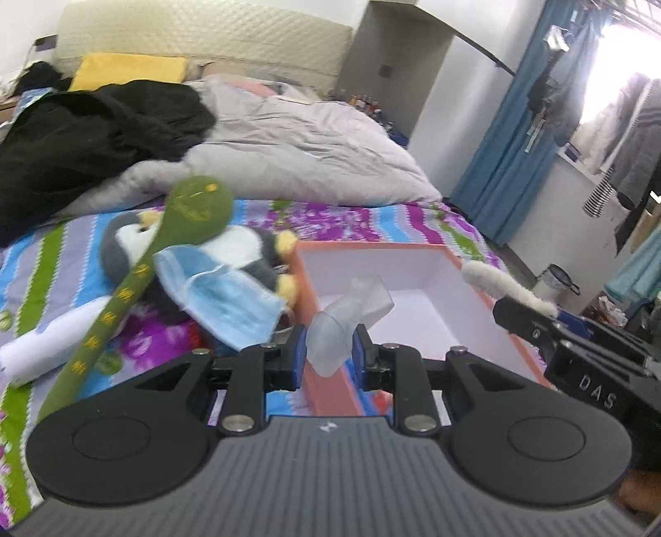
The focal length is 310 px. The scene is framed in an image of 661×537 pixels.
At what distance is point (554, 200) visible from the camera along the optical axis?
1805mm

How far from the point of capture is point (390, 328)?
52.4 cm

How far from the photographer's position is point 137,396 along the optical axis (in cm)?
6.1

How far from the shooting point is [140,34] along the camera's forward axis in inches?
43.02

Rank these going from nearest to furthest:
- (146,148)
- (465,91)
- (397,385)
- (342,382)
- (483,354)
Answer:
(397,385) → (342,382) → (483,354) → (146,148) → (465,91)

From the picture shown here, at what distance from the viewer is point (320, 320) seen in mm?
151

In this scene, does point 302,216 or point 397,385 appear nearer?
point 397,385

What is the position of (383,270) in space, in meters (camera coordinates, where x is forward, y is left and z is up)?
(0.547, -0.095, -0.019)

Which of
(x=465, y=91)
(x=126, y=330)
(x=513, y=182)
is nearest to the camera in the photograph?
(x=126, y=330)

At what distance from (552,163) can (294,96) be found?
188.8 centimetres

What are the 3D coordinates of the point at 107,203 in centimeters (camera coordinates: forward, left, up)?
(47.6, 43.1, 11.0)

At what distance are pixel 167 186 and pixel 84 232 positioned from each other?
189mm

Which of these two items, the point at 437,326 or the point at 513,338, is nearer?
the point at 513,338

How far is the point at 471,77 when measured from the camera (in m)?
1.644

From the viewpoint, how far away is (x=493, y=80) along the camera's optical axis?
1708 millimetres

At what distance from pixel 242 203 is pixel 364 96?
5.567 ft

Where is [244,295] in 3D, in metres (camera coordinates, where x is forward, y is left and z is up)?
(0.365, 0.105, -0.044)

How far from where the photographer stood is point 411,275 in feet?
1.917

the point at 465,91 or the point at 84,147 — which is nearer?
the point at 84,147

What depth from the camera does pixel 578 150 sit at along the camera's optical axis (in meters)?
1.127

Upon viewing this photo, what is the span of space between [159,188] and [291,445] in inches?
23.44

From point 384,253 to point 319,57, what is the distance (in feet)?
5.532

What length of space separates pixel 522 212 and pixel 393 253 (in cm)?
201.8
